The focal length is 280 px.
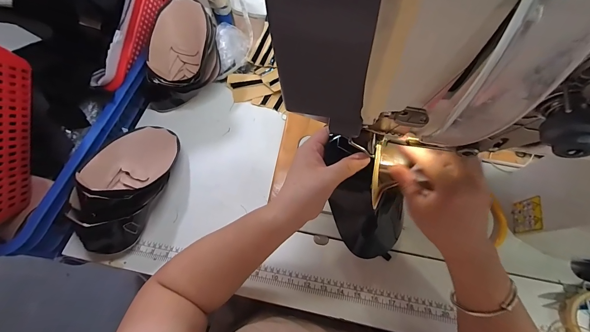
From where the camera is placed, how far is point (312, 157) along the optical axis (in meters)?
0.314

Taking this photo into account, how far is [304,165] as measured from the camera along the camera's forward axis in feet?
1.018

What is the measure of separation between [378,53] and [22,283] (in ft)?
5.237

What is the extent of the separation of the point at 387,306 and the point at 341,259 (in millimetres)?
90

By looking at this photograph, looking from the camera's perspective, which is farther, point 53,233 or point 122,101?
point 122,101

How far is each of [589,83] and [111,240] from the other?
52.3 cm

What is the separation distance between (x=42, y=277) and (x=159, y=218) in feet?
3.586

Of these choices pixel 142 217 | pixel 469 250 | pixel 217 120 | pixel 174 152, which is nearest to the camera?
pixel 469 250

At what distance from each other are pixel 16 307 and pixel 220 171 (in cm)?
122.0

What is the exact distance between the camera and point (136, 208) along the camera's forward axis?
43.7cm

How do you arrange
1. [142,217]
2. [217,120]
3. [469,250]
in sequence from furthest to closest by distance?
[217,120] > [142,217] > [469,250]

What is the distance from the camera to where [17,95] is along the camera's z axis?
427 millimetres

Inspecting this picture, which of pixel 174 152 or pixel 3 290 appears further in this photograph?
pixel 3 290

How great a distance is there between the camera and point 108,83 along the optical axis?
1.770ft

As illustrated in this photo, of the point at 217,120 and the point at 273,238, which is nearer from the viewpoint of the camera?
the point at 273,238

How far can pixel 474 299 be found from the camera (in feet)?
0.973

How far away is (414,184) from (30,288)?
1521 mm

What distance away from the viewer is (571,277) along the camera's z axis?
0.417 metres

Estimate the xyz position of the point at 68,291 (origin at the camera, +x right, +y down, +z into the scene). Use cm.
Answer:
(-90.4, 50.0, 112.3)

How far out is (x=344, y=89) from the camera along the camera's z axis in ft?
0.587

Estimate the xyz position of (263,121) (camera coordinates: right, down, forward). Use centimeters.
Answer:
(-6.6, -9.2, 58.3)

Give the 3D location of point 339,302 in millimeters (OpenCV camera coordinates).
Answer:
(66, 203, 418)

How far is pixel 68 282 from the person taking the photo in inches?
44.45
